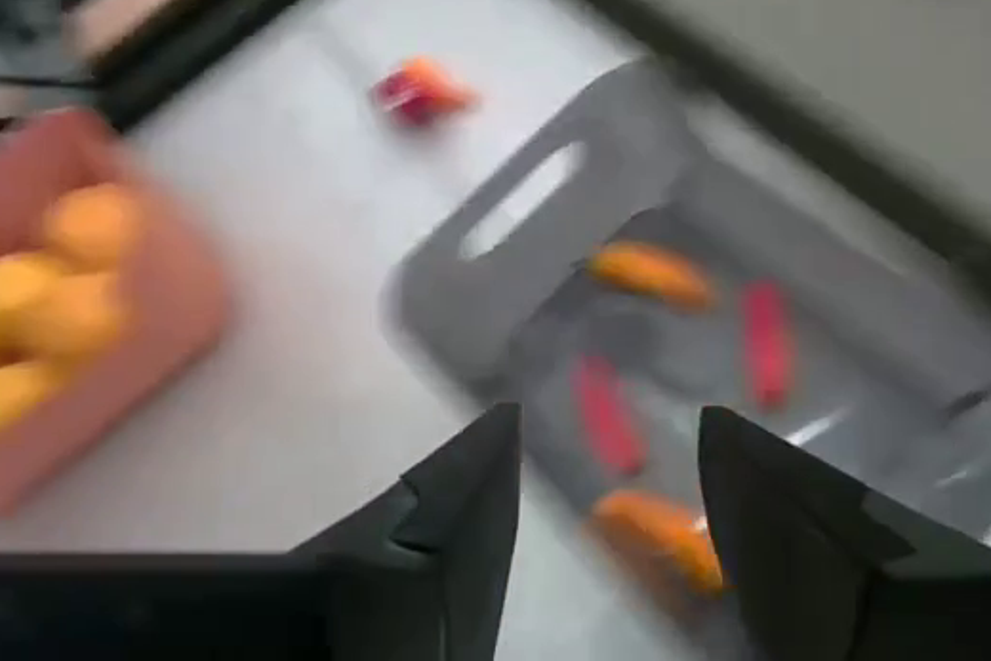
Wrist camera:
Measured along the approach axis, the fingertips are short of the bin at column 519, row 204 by 148 millimetres.
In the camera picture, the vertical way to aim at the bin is up.
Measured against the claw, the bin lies left.
